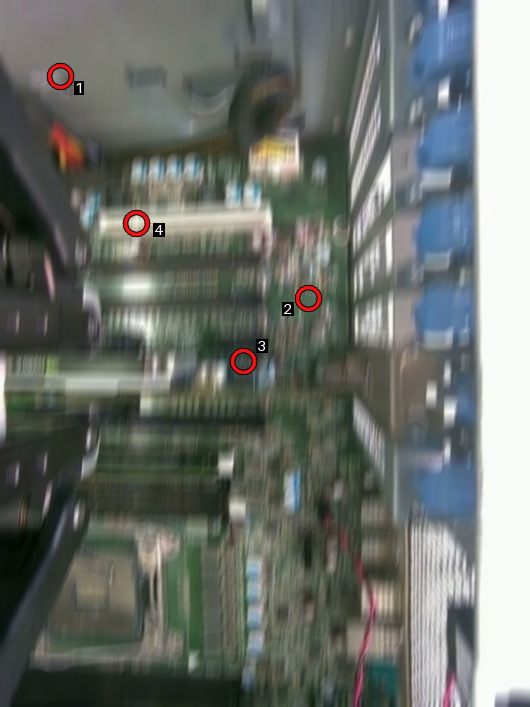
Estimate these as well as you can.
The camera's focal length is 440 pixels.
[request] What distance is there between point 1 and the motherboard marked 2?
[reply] about 14.0 centimetres
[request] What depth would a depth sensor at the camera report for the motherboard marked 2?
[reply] about 22.2 centimetres
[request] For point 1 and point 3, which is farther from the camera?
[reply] point 3
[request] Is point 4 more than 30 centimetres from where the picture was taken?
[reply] no
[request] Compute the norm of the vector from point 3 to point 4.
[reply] about 8.8 centimetres
